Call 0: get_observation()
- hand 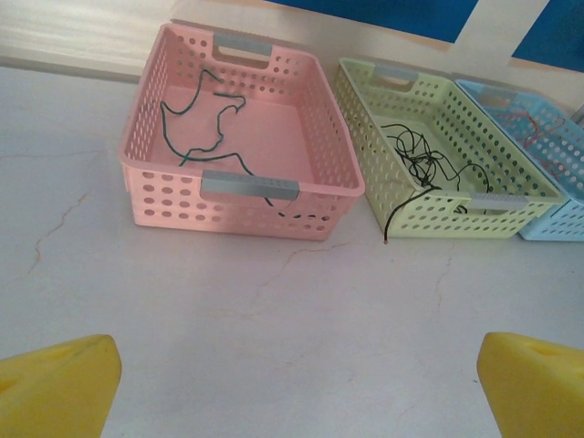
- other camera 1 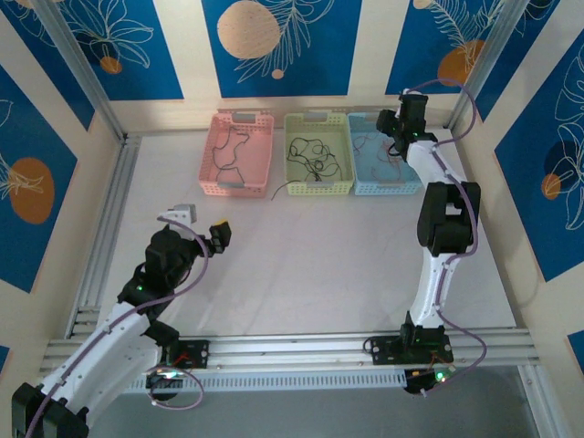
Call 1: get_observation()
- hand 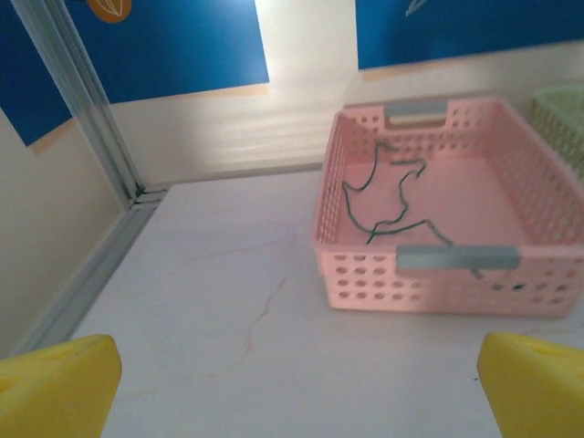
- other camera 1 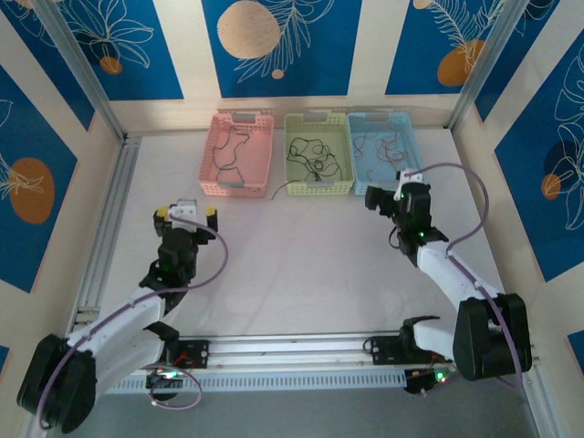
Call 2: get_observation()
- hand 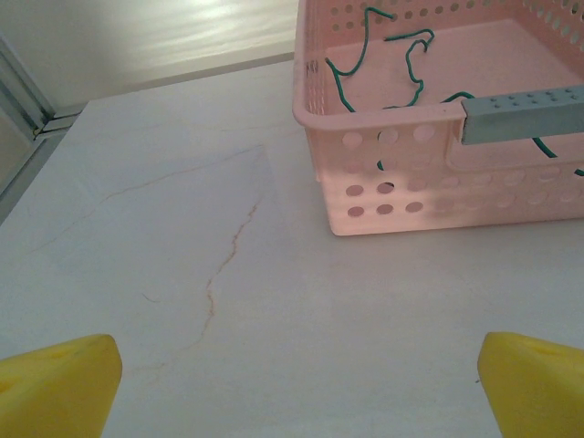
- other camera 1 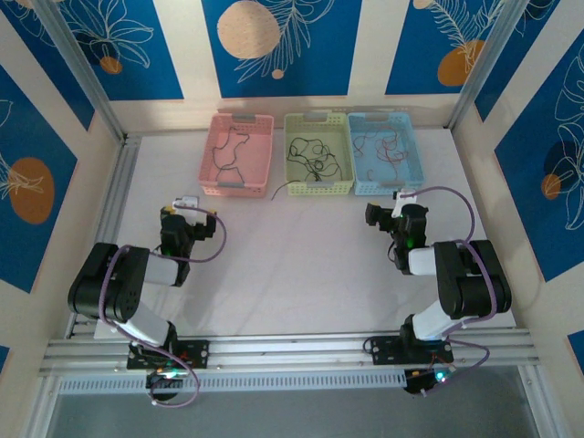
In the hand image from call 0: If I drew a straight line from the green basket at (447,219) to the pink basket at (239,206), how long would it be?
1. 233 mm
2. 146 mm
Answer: 1
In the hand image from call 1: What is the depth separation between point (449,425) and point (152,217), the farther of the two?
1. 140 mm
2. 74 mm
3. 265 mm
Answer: 3
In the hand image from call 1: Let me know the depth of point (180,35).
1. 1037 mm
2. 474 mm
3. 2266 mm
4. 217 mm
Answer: 2
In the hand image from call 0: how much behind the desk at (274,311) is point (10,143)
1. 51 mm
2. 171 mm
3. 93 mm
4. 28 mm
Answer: 1
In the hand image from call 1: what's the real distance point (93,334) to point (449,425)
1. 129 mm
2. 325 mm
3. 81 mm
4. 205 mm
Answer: 2
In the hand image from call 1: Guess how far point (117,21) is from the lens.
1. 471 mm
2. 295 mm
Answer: 1
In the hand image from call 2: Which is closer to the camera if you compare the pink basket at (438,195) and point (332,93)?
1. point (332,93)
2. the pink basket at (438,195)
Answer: 2
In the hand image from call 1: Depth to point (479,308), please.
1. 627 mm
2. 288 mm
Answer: 2
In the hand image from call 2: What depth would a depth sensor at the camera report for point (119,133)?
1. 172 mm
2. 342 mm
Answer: 2
